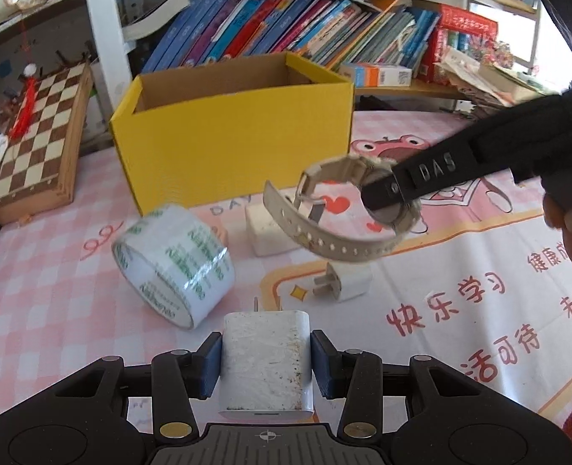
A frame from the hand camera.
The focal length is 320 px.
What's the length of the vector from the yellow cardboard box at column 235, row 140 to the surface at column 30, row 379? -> 29.0 cm
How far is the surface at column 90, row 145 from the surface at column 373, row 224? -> 53.7 cm
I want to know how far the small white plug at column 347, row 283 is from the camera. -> 22.3 cm
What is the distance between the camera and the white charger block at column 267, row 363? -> 12.1 cm
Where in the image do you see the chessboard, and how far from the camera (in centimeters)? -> column 41, row 140, 33.9 cm
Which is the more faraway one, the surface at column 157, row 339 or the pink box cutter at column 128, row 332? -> I'd need a view that shows the pink box cutter, and this one doesn't.
